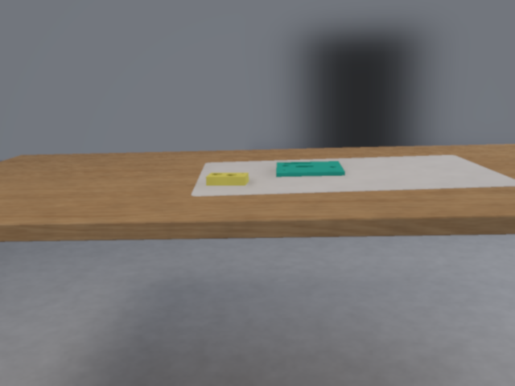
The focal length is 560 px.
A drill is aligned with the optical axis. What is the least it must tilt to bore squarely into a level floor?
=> 78 deg
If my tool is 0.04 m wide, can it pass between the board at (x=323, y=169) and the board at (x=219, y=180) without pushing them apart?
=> yep
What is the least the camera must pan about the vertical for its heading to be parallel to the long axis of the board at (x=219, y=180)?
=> 82 deg
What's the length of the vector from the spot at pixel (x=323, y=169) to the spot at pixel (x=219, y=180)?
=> 0.24 m
